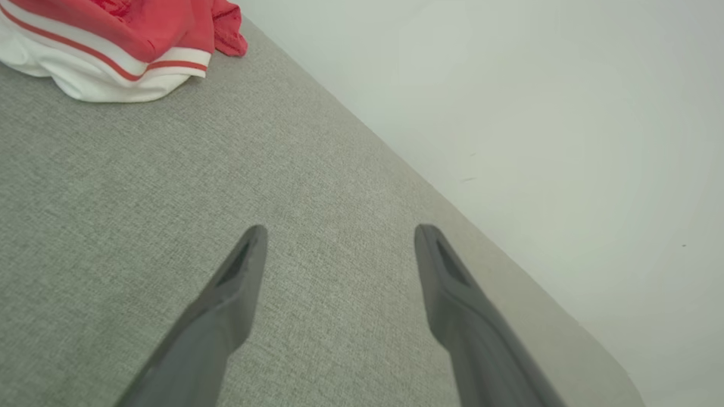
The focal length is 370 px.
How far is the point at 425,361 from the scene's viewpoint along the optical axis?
0.245 metres

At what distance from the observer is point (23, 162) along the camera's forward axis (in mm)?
150

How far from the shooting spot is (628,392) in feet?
1.776

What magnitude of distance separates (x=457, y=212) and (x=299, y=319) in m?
0.329

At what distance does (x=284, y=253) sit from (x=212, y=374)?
0.149 metres

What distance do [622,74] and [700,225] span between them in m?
0.340

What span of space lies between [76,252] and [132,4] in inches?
5.32

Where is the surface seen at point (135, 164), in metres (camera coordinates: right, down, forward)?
(-0.118, -0.021, 0.186)

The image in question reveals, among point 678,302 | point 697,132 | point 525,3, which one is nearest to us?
point 525,3

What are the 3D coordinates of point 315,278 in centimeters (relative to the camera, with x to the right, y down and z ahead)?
(-2.8, 4.6, 22.1)

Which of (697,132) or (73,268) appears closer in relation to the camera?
(73,268)

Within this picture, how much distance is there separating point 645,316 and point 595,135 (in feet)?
1.512

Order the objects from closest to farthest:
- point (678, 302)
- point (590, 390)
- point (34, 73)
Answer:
point (34, 73) < point (590, 390) < point (678, 302)

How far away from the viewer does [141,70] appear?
184 millimetres

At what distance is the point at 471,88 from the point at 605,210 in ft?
1.112

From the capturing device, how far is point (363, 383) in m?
0.202

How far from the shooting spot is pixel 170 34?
0.192 metres

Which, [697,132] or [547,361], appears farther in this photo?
[697,132]

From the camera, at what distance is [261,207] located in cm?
22.6

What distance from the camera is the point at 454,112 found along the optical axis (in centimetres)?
62.0

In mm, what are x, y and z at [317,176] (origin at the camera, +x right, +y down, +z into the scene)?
(-34, -20, 287)

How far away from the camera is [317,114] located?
14.30 inches

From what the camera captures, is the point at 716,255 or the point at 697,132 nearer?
the point at 697,132
